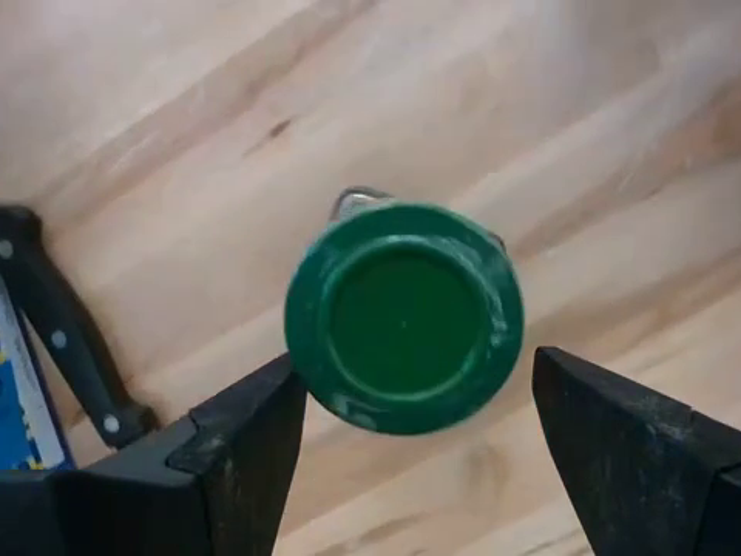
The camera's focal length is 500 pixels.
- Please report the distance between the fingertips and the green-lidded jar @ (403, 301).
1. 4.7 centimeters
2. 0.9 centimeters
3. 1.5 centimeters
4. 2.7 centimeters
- 4.
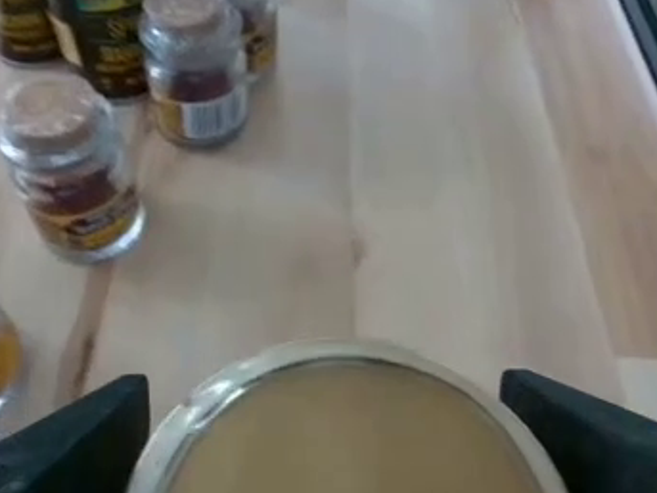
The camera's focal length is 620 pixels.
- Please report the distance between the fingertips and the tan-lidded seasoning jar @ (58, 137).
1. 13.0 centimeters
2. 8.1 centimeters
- 1.
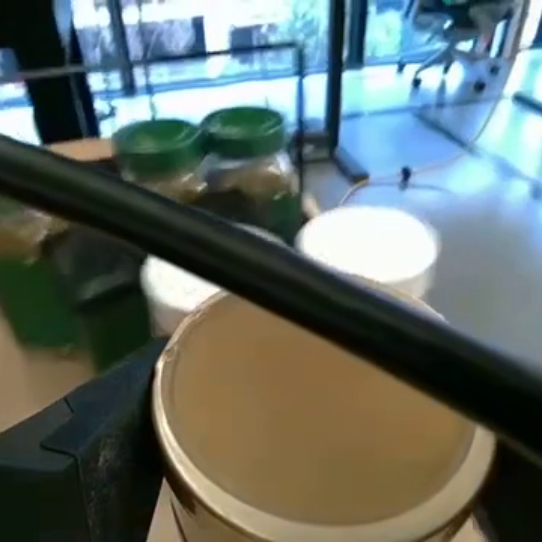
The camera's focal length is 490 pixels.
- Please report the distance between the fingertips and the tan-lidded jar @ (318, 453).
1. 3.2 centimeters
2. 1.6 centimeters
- 1.
